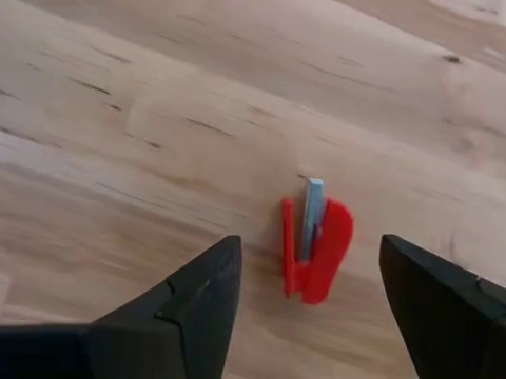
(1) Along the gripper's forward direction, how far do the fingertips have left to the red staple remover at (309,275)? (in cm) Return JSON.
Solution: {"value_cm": 1.6}
